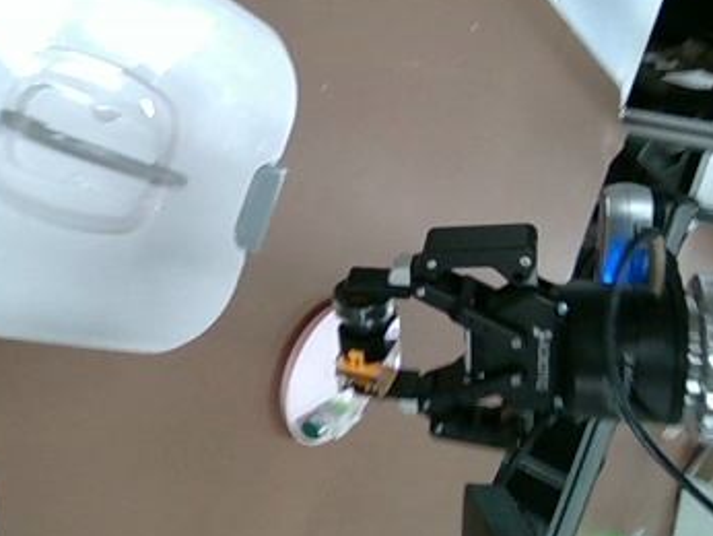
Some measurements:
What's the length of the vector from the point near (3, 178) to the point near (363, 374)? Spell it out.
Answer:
Twenty-three centimetres
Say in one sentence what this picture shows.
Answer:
A black robotic gripper reaches over a small pale round dish on a brown surface, near a large white translucent lidded container.
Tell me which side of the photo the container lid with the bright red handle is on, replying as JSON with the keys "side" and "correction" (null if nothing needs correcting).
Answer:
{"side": "left", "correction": "The handle on the lid is grey, not bright red."}
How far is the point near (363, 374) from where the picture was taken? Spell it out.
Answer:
Forty-eight centimetres
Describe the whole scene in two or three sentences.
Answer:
A black robotic gripper extends from the right over a brown surface, with its fingers above a pale round dish that holds a small clear item with a green part. A large white, translucent container lid with a grey handle and a grey clip fills the upper left. Metal framing, a cable and a blue light can be seen along the right side.
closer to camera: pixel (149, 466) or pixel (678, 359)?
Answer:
Pixel (678, 359)
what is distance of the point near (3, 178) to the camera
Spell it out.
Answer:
Forty centimetres
